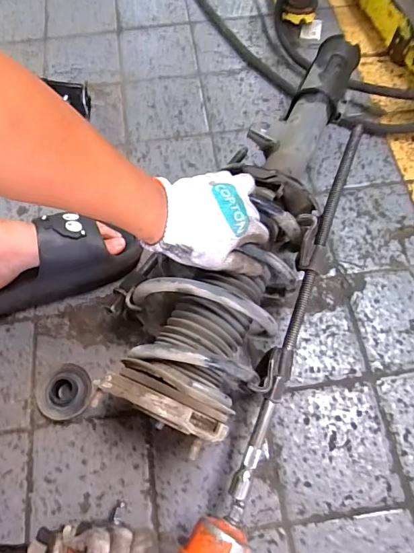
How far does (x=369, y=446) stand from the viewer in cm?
52.7

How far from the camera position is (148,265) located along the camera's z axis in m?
0.558

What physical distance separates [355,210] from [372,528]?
453 millimetres

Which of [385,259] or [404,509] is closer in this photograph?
[404,509]

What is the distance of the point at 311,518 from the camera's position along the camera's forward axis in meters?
0.496

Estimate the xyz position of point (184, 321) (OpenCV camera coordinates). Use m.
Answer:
(-0.025, 0.050, 0.456)

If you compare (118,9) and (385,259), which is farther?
(118,9)

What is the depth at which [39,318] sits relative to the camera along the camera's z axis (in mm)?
605

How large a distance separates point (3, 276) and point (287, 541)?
1.648ft

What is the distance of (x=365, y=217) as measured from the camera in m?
0.670

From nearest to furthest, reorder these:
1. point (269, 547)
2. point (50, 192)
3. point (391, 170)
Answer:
point (50, 192), point (269, 547), point (391, 170)

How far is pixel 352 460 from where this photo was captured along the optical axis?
1.705ft

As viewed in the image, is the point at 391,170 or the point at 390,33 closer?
the point at 391,170

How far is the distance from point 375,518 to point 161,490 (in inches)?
10.34

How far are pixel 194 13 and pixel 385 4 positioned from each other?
38.7cm

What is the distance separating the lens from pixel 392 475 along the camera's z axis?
51.4 centimetres

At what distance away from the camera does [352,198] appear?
26.82 inches

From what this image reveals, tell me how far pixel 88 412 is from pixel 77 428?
0.024 metres

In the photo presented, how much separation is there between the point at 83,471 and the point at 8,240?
1.017ft

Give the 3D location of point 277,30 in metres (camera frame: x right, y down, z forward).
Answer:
(0.147, -0.514, 0.854)

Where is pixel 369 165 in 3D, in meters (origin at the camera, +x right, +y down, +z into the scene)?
(0.285, -0.195, 0.713)

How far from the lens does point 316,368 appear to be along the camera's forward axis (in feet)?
1.864

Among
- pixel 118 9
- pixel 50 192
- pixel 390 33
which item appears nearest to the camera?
pixel 50 192
